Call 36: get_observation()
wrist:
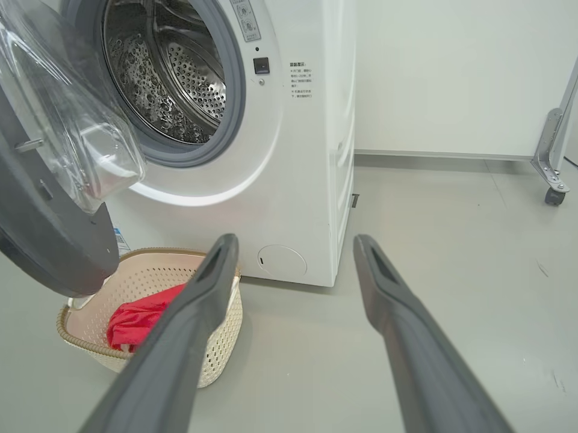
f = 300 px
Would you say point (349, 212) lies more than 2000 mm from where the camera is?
no
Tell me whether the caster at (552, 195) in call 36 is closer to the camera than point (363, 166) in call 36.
yes
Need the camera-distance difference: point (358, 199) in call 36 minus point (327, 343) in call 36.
It's 427 mm deeper.
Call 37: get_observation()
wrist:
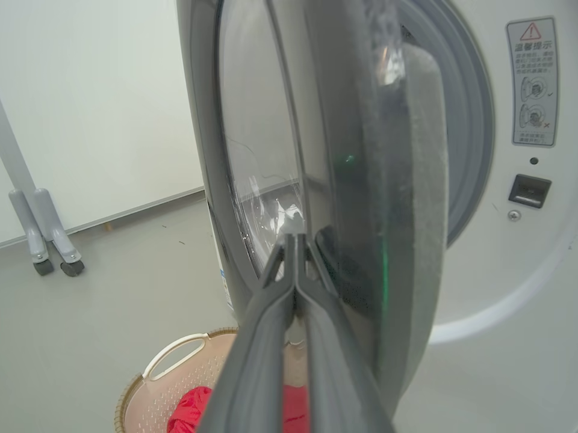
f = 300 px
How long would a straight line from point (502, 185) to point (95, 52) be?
~1197 mm
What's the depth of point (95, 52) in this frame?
967 mm, roughly.
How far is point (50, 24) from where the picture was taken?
Roughly 891 mm from the viewpoint.
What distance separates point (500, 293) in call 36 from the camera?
Roughly 605 mm.
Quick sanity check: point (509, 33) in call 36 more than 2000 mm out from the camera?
no
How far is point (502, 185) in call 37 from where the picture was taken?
Roughly 231 mm from the viewpoint.
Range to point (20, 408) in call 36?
About 485 mm.
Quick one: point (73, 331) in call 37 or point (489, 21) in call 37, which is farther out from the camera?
Farther: point (73, 331) in call 37
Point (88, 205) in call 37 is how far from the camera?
It's about 1045 mm away.
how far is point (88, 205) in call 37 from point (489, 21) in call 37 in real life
It's about 1205 mm.
